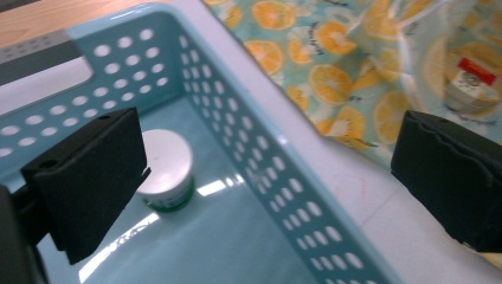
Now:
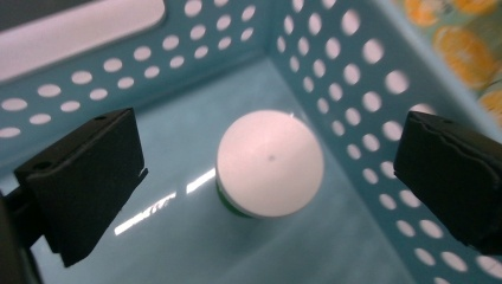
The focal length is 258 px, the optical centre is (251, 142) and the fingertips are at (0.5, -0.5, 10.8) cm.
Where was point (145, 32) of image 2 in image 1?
[78, 87]
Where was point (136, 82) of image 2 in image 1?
[78, 121]
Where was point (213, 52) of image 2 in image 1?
[138, 96]
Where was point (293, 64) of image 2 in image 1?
[195, 100]
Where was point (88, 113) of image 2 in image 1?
[42, 145]
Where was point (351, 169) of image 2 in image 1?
[240, 169]
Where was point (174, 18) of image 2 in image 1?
[99, 76]
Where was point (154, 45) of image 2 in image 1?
[88, 95]
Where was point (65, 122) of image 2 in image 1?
[24, 154]
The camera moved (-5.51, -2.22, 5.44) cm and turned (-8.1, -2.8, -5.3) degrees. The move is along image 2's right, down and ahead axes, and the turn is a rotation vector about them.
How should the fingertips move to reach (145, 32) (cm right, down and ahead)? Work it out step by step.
Match in image 1: (78, 87)
Lens distortion: small
Corrected for the turn = (78, 87) rotated by (8.1, 2.8, 5.3) degrees = (96, 34)
Disparity in x = 96 − 145 = -49 px
Pixels from centre = 96 − 251 = -155 px
Depth = (focal length × move right − pixels from centre × move ahead) ÷ disparity = (258 × (-5.51) − (-155) × 5.44) ÷ (-49) = (-1421.58 − (-843.2)) ÷ (-49) = -578.38 ÷ (-49) = 11.8 cm
Right of the camera = (x − centre x) × depth ÷ focal length = (145 − 251) × 11.8 ÷ 258 = -4.8 cm
Down from the camera = (y − centre y) × depth ÷ focal length = (32 − 142) × 11.8 ÷ 258 = -5.0 cm
From the fingertips = (right, down, depth) − fingertips = (-4.8, -5.0, 11.8) − (0.5, -0.5, 10.8) = (-5.3, -4.5, 1.0) cm
Would closing now pinch that exact spot? no
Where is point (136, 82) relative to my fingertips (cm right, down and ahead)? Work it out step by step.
Match in image 1: (78, 121)
Lens distortion: small
Corrected for the turn = (78, 121) rotated by (8.1, 2.8, 5.3) degrees = (96, 69)
Disparity in x = 96 − 136 = -40 px
Pixels from centre = 96 − 251 = -155 px
Depth = (focal length × move right − pixels from centre × move ahead) ÷ disparity = (258 × (-5.51) − (-155) × 5.44) ÷ (-40) = (-1421.58 − (-843.2)) ÷ (-40) = -578.38 ÷ (-40) = 14.5 cm
Right of the camera = (x − centre x) × depth ÷ focal length = (136 − 251) × 14.5 ÷ 258 = -6.5 cm
Down from the camera = (y − centre y) × depth ÷ focal length = (82 − 142) × 14.5 ÷ 258 = -3.4 cm
From the fingertips = (right, down, depth) − fingertips = (-6.5, -3.4, 14.5) − (0.5, -0.5, 10.8) = (-7.0, -2.9, 3.7) cm
Would closing now pinch that exact spot? no
